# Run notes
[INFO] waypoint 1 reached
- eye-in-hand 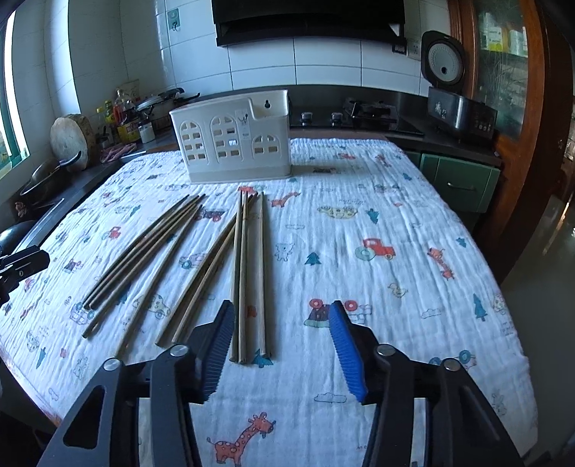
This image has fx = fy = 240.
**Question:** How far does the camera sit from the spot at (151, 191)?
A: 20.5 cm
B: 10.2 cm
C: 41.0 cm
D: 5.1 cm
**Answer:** C

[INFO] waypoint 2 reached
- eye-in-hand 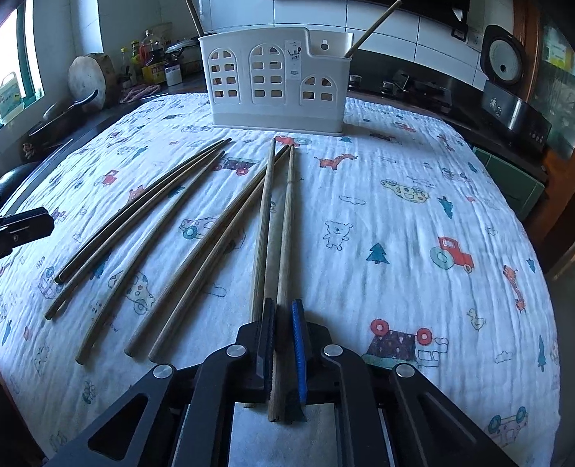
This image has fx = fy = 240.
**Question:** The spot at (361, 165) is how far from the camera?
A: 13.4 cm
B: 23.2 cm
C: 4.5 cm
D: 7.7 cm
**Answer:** B

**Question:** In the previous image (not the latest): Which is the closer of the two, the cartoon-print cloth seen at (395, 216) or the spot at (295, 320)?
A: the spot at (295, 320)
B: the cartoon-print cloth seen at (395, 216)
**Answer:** A

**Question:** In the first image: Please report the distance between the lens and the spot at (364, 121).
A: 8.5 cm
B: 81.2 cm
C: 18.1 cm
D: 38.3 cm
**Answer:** B

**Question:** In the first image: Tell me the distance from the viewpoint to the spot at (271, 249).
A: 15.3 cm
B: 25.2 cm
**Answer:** B

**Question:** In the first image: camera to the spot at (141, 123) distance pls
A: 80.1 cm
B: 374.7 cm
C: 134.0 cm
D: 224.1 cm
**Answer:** A

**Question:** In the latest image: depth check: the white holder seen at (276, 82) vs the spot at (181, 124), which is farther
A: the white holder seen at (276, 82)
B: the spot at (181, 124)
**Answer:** B

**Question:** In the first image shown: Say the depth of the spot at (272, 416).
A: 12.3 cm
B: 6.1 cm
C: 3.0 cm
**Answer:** A

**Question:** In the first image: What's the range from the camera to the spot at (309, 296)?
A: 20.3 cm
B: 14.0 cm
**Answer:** A

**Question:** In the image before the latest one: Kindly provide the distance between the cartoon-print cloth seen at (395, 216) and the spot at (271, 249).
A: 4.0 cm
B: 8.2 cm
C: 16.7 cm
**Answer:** C

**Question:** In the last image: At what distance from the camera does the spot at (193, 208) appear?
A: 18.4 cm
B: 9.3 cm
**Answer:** A

